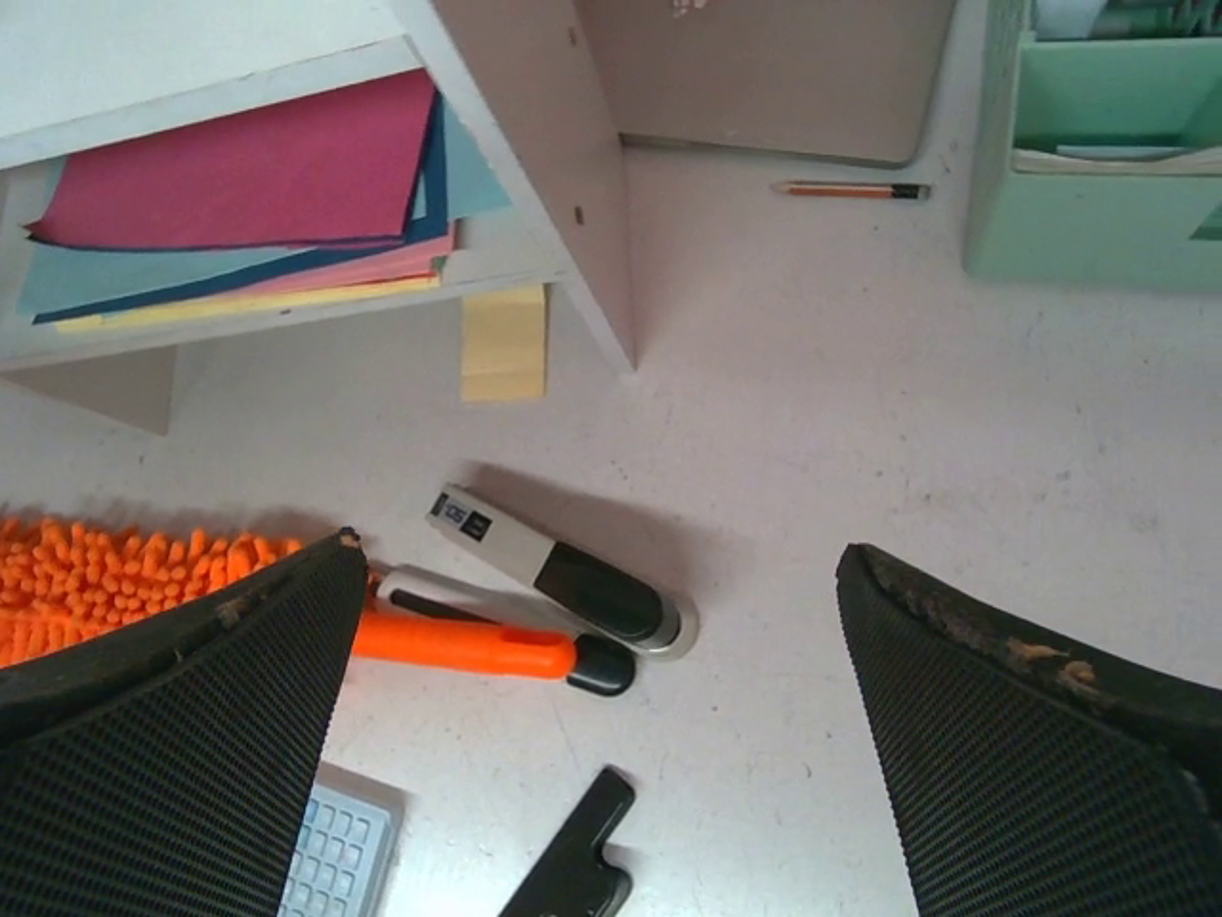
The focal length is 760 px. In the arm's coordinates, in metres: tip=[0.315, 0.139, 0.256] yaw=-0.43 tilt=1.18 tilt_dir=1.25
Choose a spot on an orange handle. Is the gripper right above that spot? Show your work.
Orange handle: at (401, 639)
Where the gripper would land: (729, 641)
Gap right in the picture: about -0.162 m
Gap up in the picture: about 0.001 m
Picture right, in the arm's axes = (cos(yaw), sin(yaw)) = (cos(-0.43), sin(-0.43)) = (0.909, -0.417)
Picture up, in the arm's axes = (-sin(yaw), cos(yaw)) = (0.417, 0.909)
Move = gap right * picture right + gap up * picture up = -0.162 * (0.909, -0.417) + 0.001 * (0.417, 0.909) = (-0.147, 0.068) m
Goal = tip + move = (0.315, 0.139) + (-0.147, 0.068) = (0.168, 0.207) m
Distance to move = sqrt((-0.147)^2 + 0.068^2) = 0.162 m
Lined up (within 0.02 m)? 0.162 >= 0.02, so no
